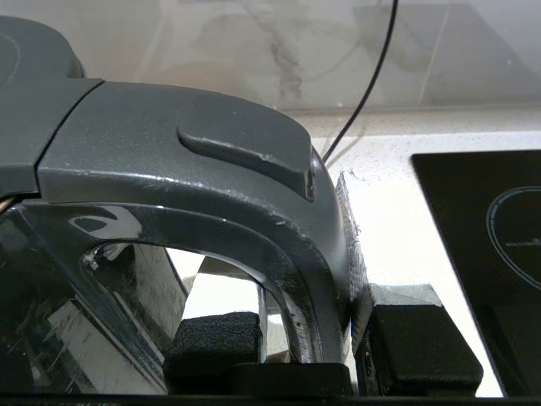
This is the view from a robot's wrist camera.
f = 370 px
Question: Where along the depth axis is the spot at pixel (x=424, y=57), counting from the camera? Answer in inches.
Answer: 21.5 inches.

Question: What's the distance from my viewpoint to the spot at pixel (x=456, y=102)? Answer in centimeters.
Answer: 60.3 centimeters.

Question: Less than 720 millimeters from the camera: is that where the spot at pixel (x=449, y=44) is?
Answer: Yep.

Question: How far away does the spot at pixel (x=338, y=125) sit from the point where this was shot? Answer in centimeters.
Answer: 62.1 centimeters.

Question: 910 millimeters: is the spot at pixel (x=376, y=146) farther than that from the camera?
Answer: Nope.

